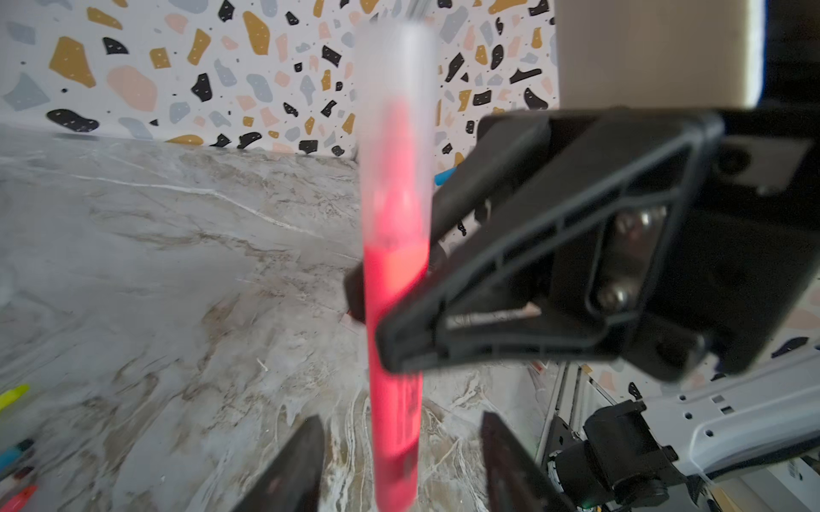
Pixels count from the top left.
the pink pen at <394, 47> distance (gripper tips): 97 mm
